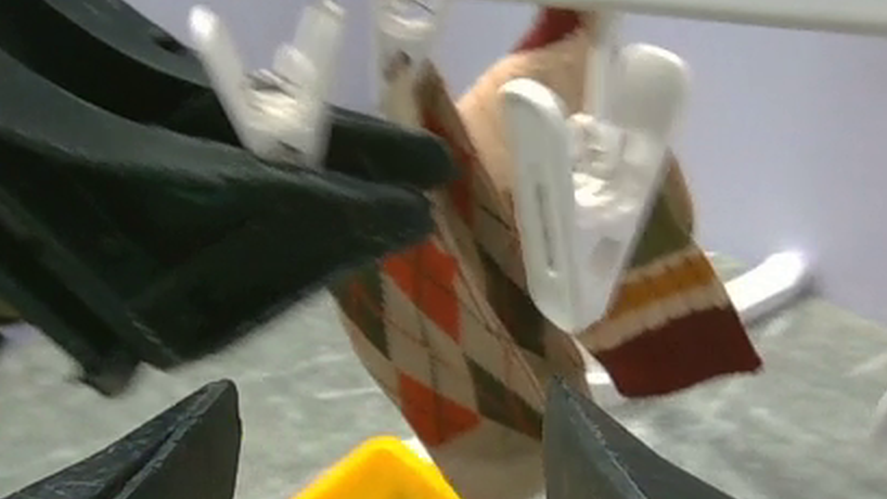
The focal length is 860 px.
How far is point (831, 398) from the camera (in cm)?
60.3
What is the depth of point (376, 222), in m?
0.205
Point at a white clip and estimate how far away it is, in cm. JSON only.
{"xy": [278, 107], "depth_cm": 19.7}
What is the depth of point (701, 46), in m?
0.650
